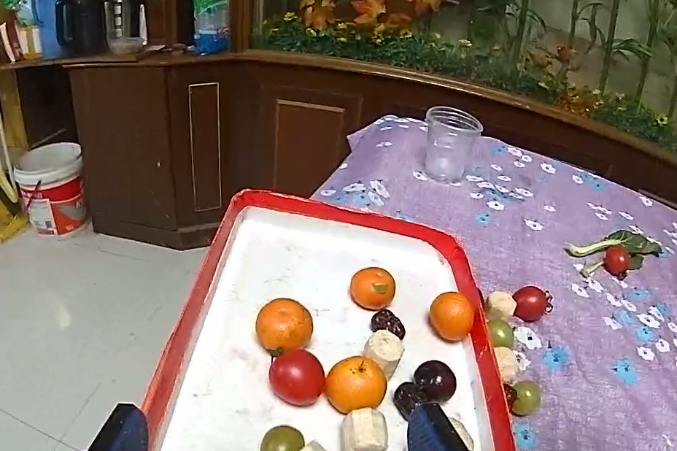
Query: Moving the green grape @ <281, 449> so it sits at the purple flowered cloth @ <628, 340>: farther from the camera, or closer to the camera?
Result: farther
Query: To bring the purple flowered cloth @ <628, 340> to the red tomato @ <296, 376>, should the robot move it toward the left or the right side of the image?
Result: left
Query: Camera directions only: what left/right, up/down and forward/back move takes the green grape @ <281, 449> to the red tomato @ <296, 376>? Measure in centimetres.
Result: right: 0.9, up: 3.2, forward: 3.3
